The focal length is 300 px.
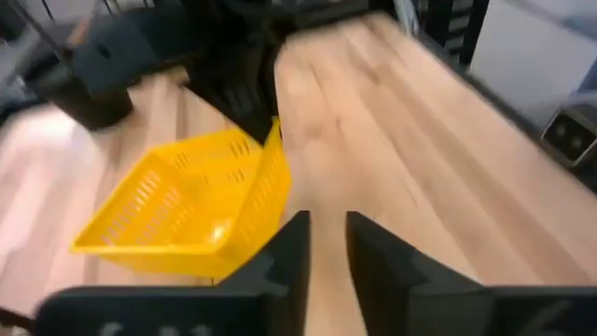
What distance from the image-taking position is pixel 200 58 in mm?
181

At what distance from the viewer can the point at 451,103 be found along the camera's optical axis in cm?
38.6

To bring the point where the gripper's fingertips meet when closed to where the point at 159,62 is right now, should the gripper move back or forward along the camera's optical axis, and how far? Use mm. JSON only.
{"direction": "forward", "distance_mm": 33}

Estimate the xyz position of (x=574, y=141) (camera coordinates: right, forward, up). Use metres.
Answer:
(0.259, 0.284, 0.028)

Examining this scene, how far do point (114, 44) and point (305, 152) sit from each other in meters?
0.250

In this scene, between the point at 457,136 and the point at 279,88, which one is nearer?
the point at 457,136

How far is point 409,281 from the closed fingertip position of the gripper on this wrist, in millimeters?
51

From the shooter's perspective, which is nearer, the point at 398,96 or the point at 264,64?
the point at 264,64

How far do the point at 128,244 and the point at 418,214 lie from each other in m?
0.266

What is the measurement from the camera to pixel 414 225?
0.291m

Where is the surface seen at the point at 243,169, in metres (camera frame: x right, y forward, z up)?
(-0.055, 0.288, 0.001)

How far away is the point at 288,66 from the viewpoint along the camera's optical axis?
488 mm

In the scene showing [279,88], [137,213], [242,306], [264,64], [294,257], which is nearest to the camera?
[242,306]

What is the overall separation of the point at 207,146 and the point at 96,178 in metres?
0.219

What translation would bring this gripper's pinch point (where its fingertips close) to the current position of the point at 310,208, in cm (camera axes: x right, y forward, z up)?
(-0.1, 20.9, -2.1)

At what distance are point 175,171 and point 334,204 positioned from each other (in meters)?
0.165

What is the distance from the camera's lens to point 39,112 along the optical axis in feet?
1.658

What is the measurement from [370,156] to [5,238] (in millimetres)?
435

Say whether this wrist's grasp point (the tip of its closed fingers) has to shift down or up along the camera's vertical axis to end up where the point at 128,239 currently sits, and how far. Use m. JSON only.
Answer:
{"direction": "down", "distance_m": 0.039}

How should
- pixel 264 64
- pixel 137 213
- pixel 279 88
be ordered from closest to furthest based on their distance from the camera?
pixel 264 64, pixel 137 213, pixel 279 88

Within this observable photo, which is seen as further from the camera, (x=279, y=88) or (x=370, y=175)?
(x=279, y=88)

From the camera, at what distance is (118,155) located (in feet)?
1.348

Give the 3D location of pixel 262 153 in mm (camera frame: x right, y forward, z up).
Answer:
(-28, 218, 13)

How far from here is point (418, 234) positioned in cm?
28.4

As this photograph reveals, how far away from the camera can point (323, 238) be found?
0.968ft

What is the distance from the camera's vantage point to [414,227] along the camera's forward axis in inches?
11.40

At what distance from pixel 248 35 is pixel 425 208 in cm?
22.9
